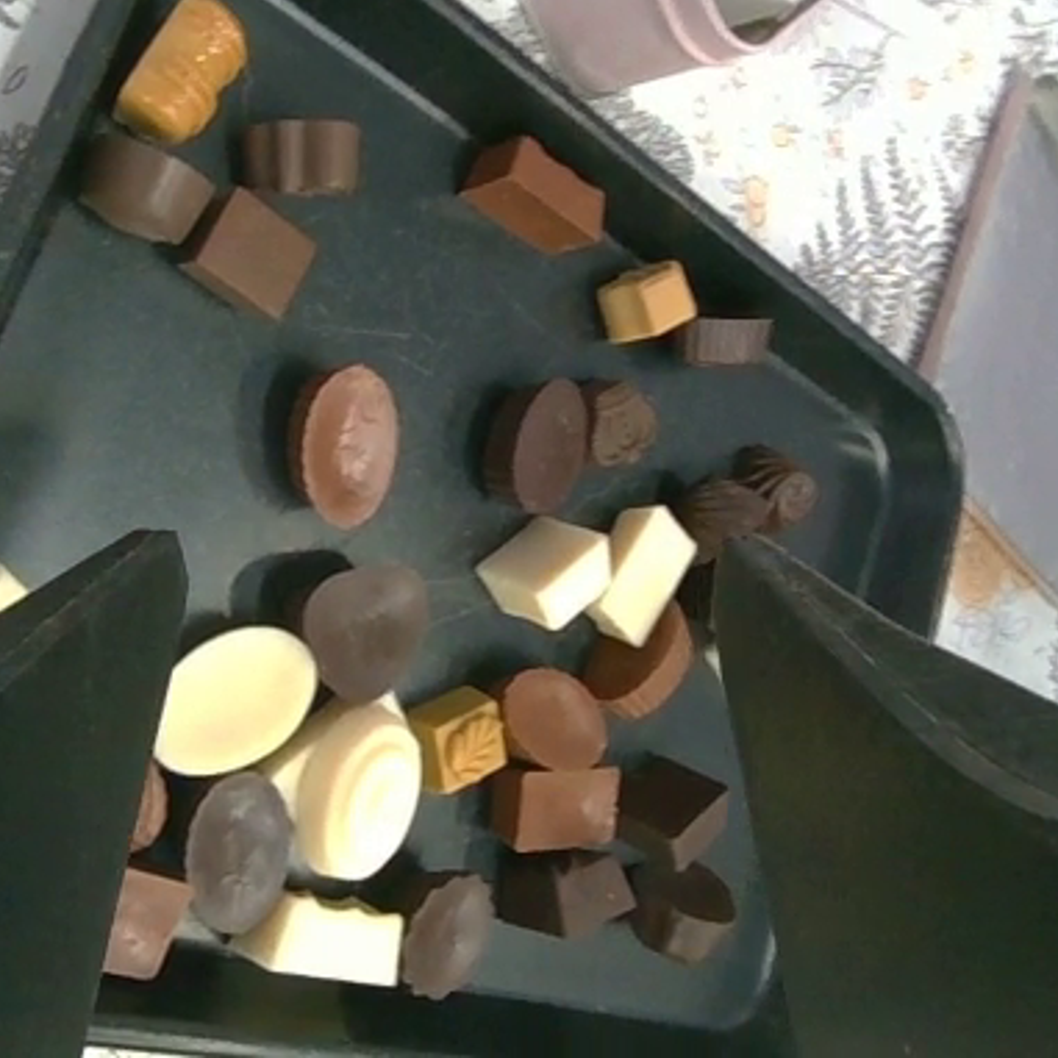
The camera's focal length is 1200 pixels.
Could you tell me the width of the chocolate @ 342,426? A rough figure will do. About 3 cm.
How far away does the tray @ 1053,337 sit from the point where this was shot? A rough figure will do. 52 cm or so.
I'd like the real length of the chocolate @ 342,426, please. A rough figure will do. Around 4 cm long.
What depth does the camera see the chocolate @ 342,426 at? A rough figure will do. Estimated at 27 cm.
